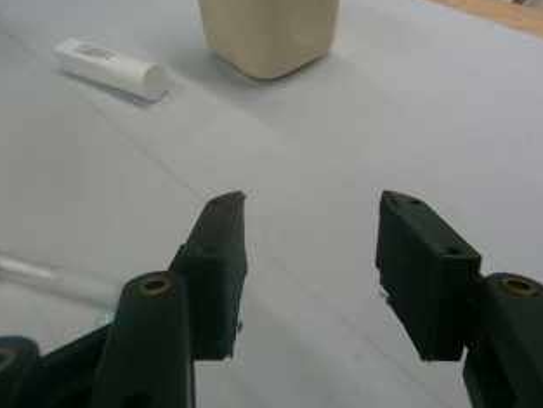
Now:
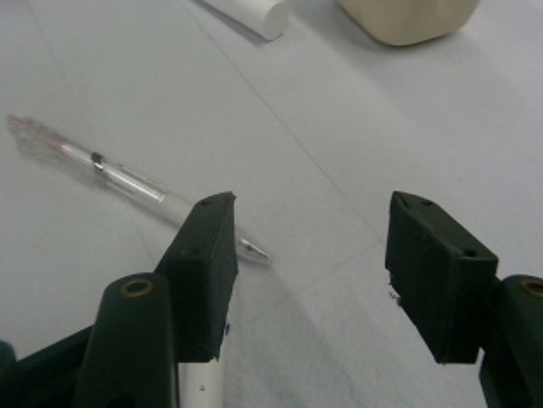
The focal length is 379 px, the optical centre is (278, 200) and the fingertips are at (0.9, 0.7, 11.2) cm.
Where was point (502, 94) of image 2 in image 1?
[377, 100]
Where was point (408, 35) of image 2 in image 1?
[280, 66]
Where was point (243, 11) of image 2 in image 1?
[122, 80]
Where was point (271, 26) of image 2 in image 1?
[151, 88]
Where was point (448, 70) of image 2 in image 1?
[325, 89]
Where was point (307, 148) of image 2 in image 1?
[199, 192]
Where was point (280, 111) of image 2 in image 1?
[170, 164]
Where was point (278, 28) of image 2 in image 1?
[159, 88]
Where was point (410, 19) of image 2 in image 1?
[274, 51]
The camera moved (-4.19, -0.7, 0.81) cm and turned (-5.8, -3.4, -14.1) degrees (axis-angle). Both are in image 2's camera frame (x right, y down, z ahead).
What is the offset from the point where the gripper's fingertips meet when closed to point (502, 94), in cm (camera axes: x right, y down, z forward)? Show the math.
Match in image 1: (377, 100)
Lens distortion: small
With the camera's turn undone = (377, 100) rotated by (5.8, 3.4, 14.1) degrees = (432, 87)
Shift in x = 432 − 502 = -70 px
Pixels from centre = 432 − 278 = 154 px
Depth = (focal length × move right − pixels from centre × move ahead) / shift = (379 × (-4.19) − 154 × 0.81) / (-70) = (-1588.01 − 124.74) / (-70) = -1712.75 / (-70) = 24.5 cm
Right of the camera ≈ 14.6 cm
Down from the camera ≈ -7.0 cm
From the fingertips = (right, down, depth) − fingertips = (14.6, -7.0, 24.5) − (0.9, 0.7, 11.2) = (13.7, -7.7, 13.3) cm
Between the fingers? no
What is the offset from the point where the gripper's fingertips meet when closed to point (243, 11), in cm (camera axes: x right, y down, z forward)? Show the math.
Match in image 1: (122, 80)
Lens distortion: small
With the camera's turn undone = (122, 80) rotated by (5.8, 3.4, 14.1) degrees = (181, 6)
Shift in x = 181 − 243 = -62 px
Pixels from centre = 181 − 278 = -97 px
Depth = (focal length × move right − pixels from centre × move ahead) / shift = (379 × (-4.19) − (-97) × 0.81) / (-62) = (-1588.01 − (-78.57)) / (-62) = -1509.44 / (-62) = 24.3 cm
Right of the camera = (x − centre x) × depth / focal length = (243 − 278) × 24.3 / 379 = -2.2 cm
Down from the camera = (y − centre y) × depth / focal length = (11 − 200) × 24.3 / 379 = -12.1 cm
From the fingertips = (right, down, depth) − fingertips = (-2.2, -12.1, 24.3) − (0.9, 0.7, 11.2) = (-3.1, -12.8, 13.1) cm
Between the fingers? no
